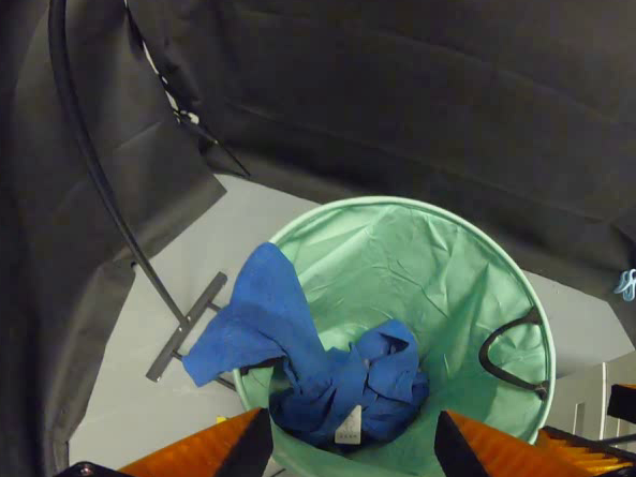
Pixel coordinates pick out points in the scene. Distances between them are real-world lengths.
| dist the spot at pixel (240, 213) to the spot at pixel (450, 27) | 62.0 cm. |
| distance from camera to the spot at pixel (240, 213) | 79.7 cm. |
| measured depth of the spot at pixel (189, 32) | 47.9 cm. |
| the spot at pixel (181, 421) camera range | 52.2 cm. |
